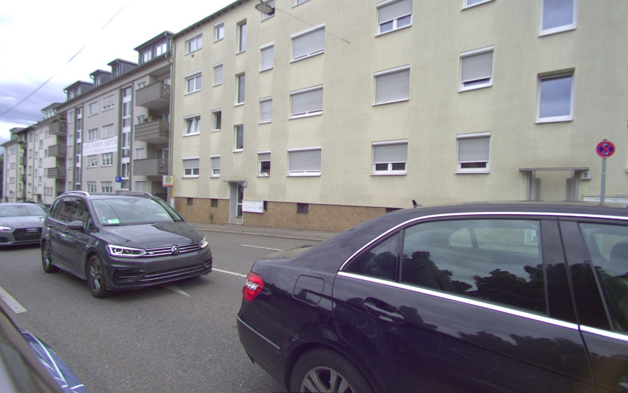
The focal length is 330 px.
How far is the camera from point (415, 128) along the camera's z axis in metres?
12.8

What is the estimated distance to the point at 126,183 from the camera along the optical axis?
100 feet

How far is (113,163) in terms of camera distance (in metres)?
31.5

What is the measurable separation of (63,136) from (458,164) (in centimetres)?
4819

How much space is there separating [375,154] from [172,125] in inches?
671

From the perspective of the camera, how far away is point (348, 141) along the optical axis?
14.7 m

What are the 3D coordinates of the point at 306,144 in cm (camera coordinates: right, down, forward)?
(-12, -248, 1627)

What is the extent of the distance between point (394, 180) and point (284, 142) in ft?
21.4

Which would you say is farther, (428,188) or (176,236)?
(428,188)

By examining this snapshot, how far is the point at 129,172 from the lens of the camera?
28931 mm

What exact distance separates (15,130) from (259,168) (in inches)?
2612

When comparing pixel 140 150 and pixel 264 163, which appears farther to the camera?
pixel 140 150

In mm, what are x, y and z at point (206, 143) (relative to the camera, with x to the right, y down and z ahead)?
(-6832, -3342, 21714)

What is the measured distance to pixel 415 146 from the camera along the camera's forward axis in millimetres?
12789

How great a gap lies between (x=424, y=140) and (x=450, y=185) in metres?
1.96

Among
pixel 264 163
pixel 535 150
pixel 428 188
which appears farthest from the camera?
pixel 264 163

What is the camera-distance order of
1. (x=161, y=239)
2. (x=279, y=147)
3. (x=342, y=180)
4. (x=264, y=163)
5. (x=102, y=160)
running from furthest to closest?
(x=102, y=160), (x=264, y=163), (x=279, y=147), (x=342, y=180), (x=161, y=239)

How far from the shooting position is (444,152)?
12.1 m

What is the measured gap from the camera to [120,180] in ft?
86.8

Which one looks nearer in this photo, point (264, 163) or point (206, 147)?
point (264, 163)

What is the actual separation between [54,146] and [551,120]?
5412 cm

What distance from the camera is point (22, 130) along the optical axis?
60339mm

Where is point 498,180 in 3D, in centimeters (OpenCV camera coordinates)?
(639, -48, 1099)
